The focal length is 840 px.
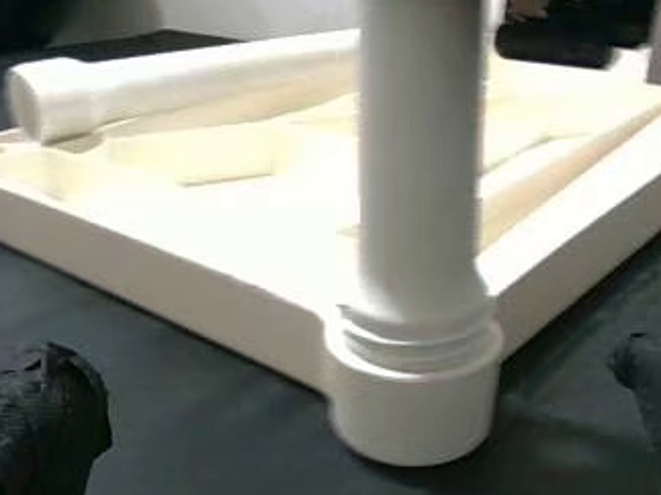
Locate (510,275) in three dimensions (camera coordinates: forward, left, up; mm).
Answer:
(275, -59, -10)

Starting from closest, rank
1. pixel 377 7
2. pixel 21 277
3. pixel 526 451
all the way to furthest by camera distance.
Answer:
pixel 377 7 → pixel 526 451 → pixel 21 277

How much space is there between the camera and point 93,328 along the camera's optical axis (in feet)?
1.084

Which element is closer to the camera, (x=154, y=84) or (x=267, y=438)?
(x=267, y=438)

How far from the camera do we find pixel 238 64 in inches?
18.30

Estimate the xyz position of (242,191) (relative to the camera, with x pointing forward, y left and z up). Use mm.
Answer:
(428, 47, 28)

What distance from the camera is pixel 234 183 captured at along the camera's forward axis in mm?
442

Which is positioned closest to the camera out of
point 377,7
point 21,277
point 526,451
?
point 377,7

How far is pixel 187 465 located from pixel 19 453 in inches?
7.25

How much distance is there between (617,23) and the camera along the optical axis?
16.7 centimetres

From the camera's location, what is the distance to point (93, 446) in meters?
0.092

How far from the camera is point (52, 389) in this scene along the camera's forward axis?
3.29 inches

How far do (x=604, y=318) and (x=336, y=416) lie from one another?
0.123 m

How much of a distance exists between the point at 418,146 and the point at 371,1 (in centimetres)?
3.7

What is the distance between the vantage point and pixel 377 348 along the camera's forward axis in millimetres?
231

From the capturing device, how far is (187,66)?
44.6 cm

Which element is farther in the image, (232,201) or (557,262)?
(232,201)

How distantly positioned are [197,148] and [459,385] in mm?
249

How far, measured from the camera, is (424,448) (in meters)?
0.240

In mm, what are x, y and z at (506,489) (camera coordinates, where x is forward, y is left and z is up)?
(234, -50, -70)

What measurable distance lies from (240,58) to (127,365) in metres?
0.224

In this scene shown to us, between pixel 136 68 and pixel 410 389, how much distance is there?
0.891ft

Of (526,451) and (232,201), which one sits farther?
(232,201)
